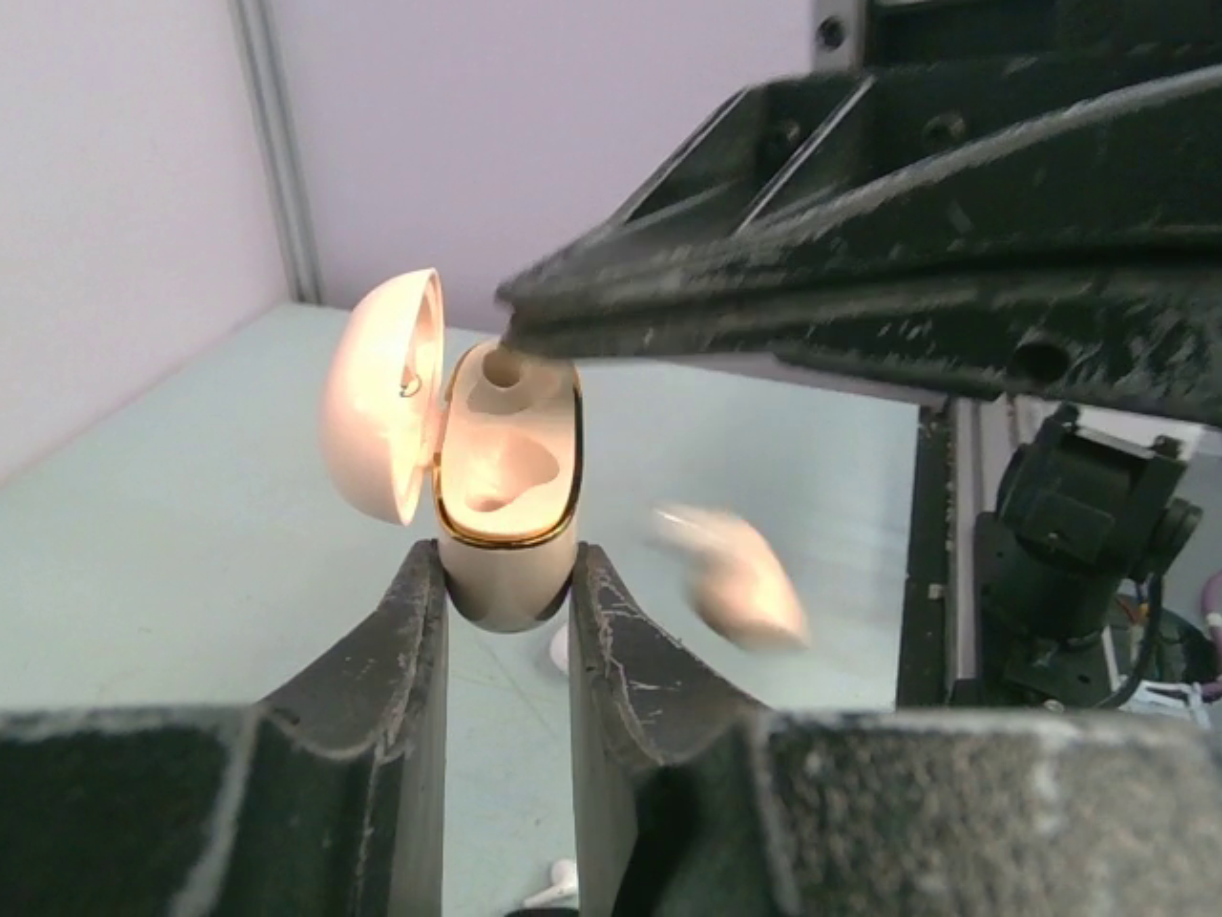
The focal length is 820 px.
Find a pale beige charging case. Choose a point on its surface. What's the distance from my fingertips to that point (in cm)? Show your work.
Where the fingertips would meet: at (519, 558), depth ~ 14.9 cm
Pale beige charging case: at (484, 428), depth ~ 12.5 cm
Forward = object depth - fingertip depth = 12.5 - 14.9 = -2.4 cm
Right of the fingertips ~ -0.5 cm
Down from the fingertips ~ -2.2 cm
Distance = sqrt(forward**2 + right**2 + down**2) = sqrt((-2.4)**2 + (-0.5)**2 + (-2.2)**2) = 3.3 cm
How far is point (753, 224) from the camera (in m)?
0.13
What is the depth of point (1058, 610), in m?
0.48
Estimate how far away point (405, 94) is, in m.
0.82
